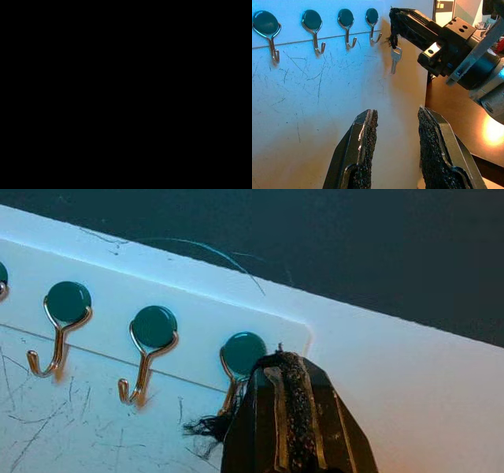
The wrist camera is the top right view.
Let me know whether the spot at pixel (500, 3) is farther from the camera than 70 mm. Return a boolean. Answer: True
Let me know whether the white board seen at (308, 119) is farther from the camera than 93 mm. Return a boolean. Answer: True
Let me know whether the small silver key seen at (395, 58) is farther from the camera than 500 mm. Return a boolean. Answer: False
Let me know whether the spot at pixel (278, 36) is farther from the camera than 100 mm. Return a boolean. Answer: True
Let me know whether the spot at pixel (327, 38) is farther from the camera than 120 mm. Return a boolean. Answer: True
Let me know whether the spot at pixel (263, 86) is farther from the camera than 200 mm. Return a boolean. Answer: False
